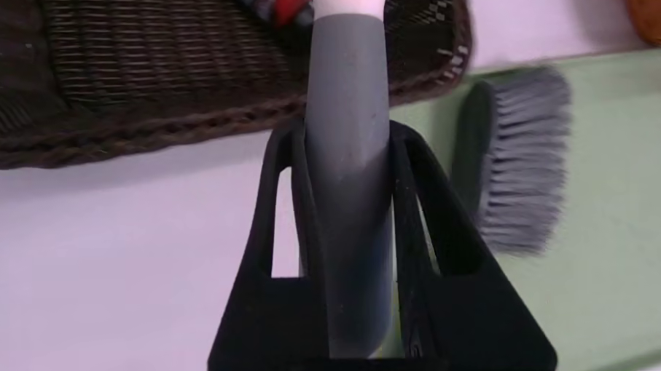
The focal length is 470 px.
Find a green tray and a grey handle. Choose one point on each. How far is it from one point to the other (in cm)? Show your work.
Green tray: at (637, 289), depth ~ 40.0 cm
Grey handle: at (349, 87), depth ~ 11.5 cm
Gap in the image plane ~ 30.3 cm
Depth gap = 40.0 - 11.5 = 28.5 cm
Total distance = sqrt(gap in the image plane**2 + depth gap**2) = sqrt(30.3**2 + 28.5**2) = 41.6 cm
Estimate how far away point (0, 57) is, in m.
0.27
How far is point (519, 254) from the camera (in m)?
0.38
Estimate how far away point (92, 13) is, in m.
0.33
